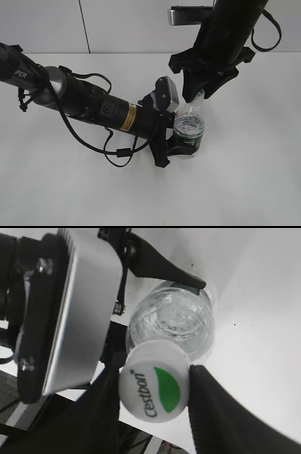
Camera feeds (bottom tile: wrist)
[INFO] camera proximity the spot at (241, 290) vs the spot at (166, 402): spot at (166, 402)
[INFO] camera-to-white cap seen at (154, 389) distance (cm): 10.7
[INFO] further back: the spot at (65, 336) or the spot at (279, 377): spot at (279, 377)
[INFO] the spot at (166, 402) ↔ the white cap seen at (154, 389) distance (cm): 0.7
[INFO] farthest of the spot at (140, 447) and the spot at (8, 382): spot at (8, 382)
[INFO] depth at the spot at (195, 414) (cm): 10.6
